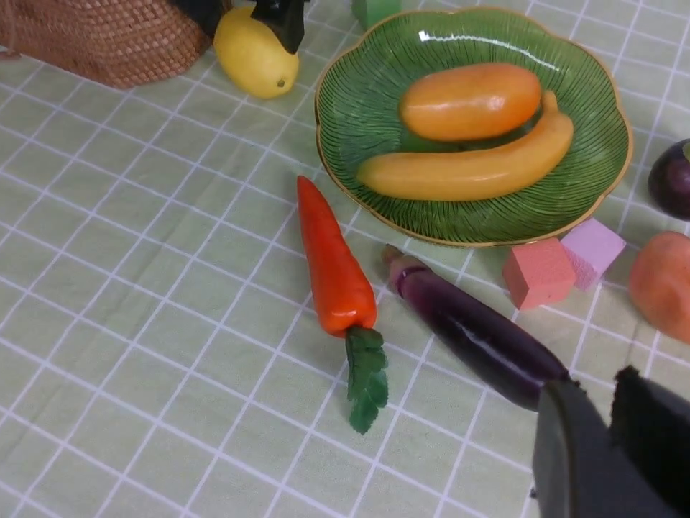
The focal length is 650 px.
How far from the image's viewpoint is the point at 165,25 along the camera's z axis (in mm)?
548

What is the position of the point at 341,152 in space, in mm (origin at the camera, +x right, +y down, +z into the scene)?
(-3, -87, 538)

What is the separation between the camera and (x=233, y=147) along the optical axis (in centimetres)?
56.4

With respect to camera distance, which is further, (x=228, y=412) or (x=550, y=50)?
(x=550, y=50)

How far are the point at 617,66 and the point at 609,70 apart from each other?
10 millimetres

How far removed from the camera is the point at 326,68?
1.806 ft

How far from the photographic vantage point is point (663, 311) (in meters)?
0.45

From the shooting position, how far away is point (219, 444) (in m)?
0.43

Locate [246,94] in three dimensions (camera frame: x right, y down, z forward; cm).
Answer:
(-8.9, -14.9, 59.5)

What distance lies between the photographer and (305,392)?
45.1cm

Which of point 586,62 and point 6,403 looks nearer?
point 6,403

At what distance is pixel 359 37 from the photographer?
626 millimetres

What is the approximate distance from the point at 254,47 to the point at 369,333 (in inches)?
10.25

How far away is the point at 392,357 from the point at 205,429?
0.14 m

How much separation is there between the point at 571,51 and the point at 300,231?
0.28m

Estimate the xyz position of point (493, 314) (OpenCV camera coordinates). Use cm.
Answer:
(9.9, 3.7, 43.6)

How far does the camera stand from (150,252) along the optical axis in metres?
0.51

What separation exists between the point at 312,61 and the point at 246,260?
0.22 meters

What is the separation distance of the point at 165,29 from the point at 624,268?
16.39 inches

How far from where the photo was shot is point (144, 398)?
1.474 ft

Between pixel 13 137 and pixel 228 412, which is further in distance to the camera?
pixel 13 137
